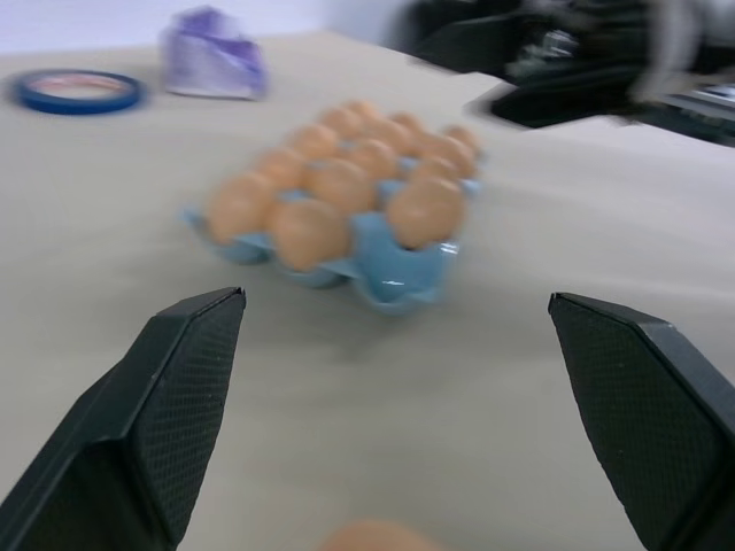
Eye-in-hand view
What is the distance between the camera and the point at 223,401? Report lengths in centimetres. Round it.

approx. 9 cm

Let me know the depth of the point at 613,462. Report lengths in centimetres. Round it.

approx. 8 cm

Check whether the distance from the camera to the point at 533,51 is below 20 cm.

nope

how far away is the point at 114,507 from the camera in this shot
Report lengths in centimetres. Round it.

approx. 6 cm

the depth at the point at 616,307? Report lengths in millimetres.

approx. 86 mm

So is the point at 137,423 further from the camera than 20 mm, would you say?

yep

